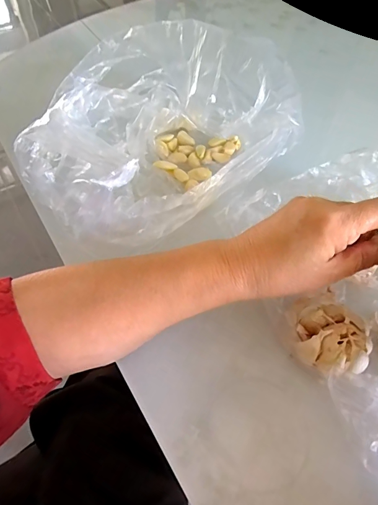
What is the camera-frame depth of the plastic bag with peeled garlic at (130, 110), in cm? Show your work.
Edge pixels: (42, 203), (274, 45)
Physical size across the line of sight: about 28.3 cm
Apparent size = sqrt((274 - 42)^2 + (203 - 45)^2) = 281 px
Focal length: about 350 px
Depth = focal length * physical size / apparent size = 350 * 28.3 / 281 = 35.2 cm
